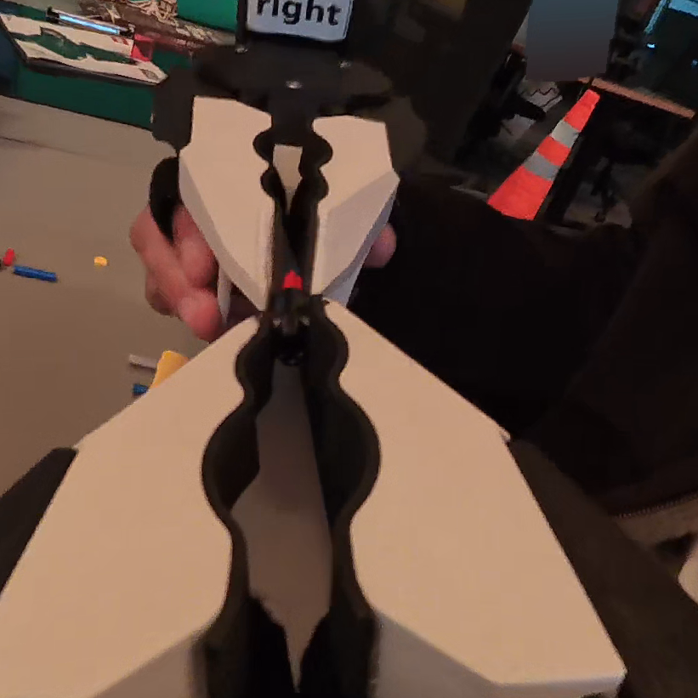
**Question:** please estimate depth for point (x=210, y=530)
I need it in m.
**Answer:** 0.079 m.

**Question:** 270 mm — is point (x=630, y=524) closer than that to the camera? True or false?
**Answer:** False.

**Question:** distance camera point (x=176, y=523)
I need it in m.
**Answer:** Point (x=176, y=523) sits about 0.080 m away.

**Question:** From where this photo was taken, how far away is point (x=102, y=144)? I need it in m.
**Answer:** That's 0.616 m.

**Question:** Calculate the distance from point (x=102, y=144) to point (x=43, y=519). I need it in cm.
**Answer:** Roughly 60.5 cm.

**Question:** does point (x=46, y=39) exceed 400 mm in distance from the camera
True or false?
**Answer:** True.

